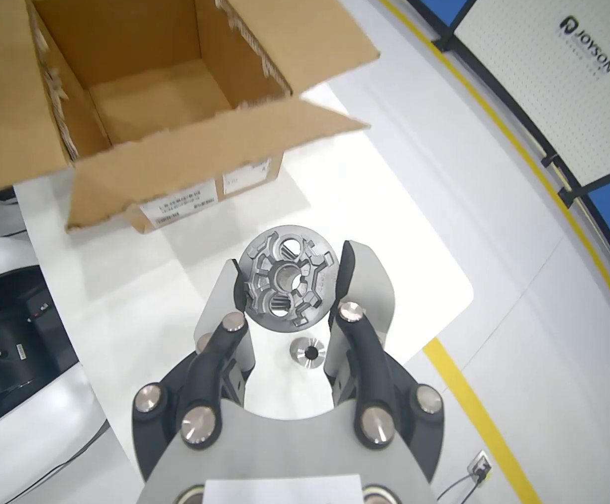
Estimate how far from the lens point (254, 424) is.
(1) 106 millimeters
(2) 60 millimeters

(2) 60 millimeters

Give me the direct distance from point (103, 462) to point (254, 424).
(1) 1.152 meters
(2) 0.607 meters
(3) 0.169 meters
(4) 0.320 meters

(1) 1.152 meters

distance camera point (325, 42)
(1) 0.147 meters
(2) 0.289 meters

(2) 0.289 meters

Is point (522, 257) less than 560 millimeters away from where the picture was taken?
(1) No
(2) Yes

(1) No

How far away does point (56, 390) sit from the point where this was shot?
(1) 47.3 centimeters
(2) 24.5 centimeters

(1) 47.3 centimeters

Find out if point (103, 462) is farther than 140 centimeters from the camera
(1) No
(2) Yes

(1) No

